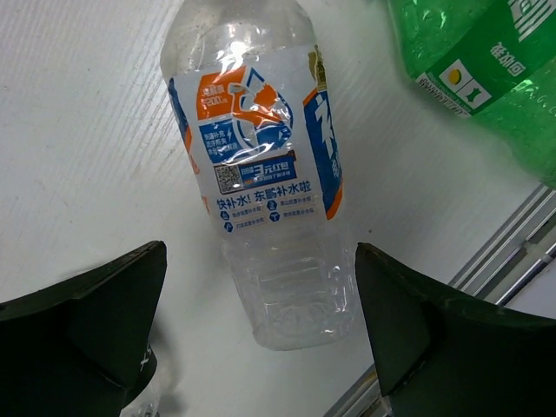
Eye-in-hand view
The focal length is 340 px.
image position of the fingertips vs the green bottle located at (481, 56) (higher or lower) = lower
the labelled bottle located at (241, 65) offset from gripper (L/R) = 0.6 cm left
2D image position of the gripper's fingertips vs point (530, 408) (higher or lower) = higher
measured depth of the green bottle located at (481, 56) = 13.7 cm
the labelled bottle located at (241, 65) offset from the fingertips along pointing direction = 3.9 cm
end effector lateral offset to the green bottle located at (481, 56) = 9.0 cm right
